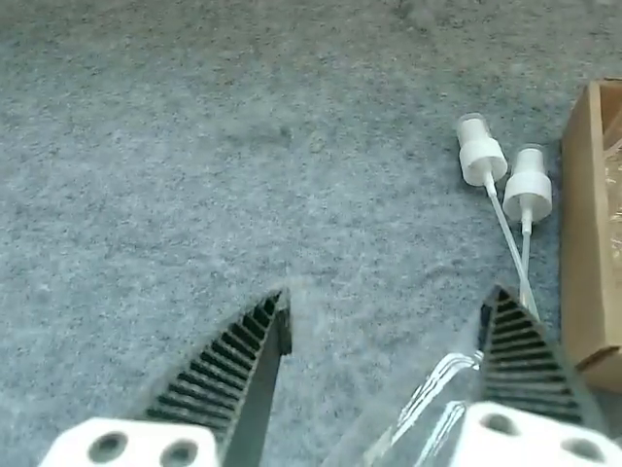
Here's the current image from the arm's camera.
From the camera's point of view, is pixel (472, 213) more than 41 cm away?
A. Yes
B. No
B.
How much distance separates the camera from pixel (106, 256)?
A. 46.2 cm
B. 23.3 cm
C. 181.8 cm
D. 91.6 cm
B.
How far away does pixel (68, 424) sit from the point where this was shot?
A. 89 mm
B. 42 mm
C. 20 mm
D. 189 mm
D.
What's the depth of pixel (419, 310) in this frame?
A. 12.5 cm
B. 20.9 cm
B.
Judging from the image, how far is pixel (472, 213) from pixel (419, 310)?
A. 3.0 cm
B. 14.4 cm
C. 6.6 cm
C.
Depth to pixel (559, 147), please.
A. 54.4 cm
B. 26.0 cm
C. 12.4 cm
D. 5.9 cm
B.
